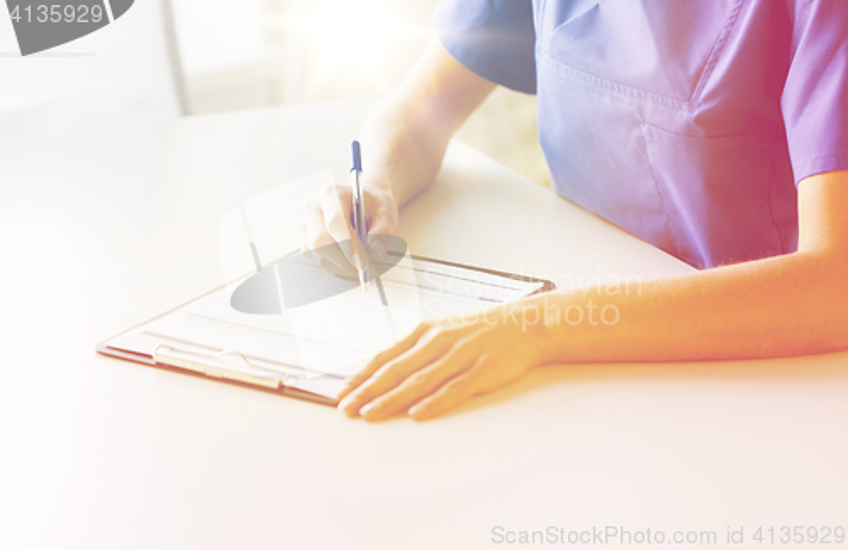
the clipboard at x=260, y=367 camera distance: 78.9 cm.
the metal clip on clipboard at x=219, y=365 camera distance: 79.2 cm.
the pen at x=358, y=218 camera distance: 98.4 cm.
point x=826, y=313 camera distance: 78.9 cm.
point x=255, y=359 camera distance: 79.9 cm.
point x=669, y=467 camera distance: 68.6 cm.
